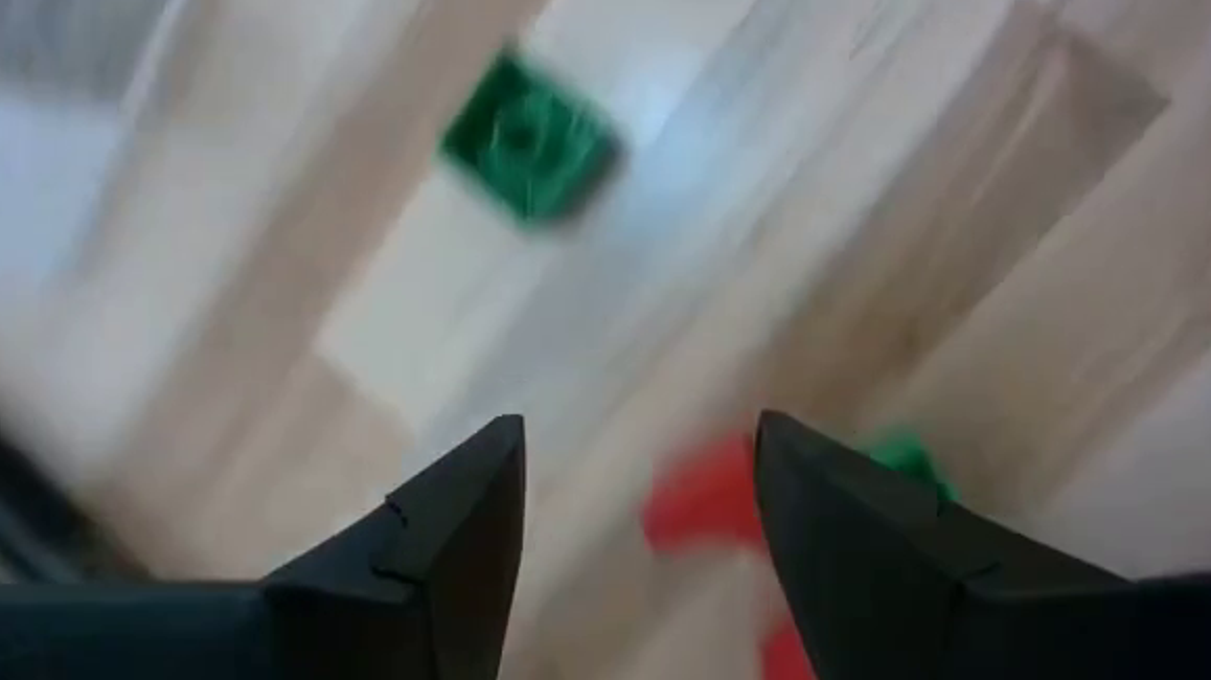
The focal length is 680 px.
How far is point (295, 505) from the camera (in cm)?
21.1
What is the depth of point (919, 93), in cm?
15.7
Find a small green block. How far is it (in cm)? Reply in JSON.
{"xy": [530, 139], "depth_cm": 15.7}
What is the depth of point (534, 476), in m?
0.191
